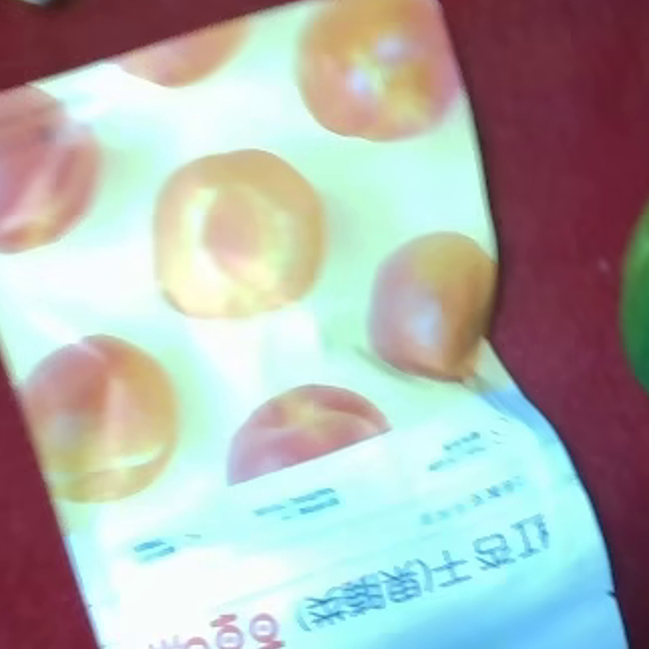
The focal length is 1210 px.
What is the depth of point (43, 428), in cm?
31.5
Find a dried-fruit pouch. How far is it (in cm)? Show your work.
Location: (334, 535)
Edges: (47, 484), (484, 333)
Apparent size = √((484 − 47)² + (484 − 333)²) = 462 px
Actual size ≈ 12.2 cm
Depth = focal length × actual size ÷ apparent size = 1210 × 12.2 ÷ 462 = 32.0 cm
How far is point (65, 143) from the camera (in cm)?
31.0
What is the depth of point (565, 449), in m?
0.342
